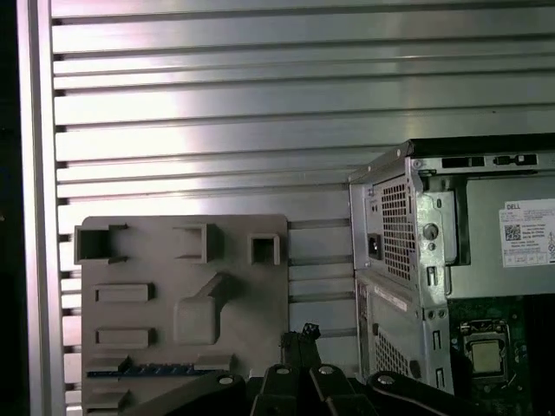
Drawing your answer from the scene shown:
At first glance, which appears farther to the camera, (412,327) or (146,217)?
(146,217)

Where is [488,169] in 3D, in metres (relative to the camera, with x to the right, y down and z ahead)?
(0.131, -0.027, 0.210)

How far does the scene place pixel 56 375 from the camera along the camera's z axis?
1.189ft

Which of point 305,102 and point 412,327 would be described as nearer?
point 412,327

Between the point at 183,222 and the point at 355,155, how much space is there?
0.652ft

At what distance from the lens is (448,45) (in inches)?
15.00

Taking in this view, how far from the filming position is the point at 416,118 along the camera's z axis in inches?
14.88

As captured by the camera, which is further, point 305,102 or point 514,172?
point 305,102

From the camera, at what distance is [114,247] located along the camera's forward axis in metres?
0.361

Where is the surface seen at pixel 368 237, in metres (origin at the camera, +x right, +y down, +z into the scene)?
(0.092, 0.025, 0.346)

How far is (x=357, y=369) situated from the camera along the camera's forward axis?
0.368 m

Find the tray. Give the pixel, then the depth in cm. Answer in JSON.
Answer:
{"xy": [152, 263], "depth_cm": 36.0}

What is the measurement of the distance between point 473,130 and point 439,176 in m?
0.221

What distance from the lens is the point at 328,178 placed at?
0.374 m

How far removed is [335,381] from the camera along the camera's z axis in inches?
4.09

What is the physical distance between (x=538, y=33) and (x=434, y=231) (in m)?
0.345

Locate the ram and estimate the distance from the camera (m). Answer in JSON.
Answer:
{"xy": [143, 371], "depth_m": 0.341}

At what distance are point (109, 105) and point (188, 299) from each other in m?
0.257

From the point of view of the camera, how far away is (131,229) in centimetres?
36.2
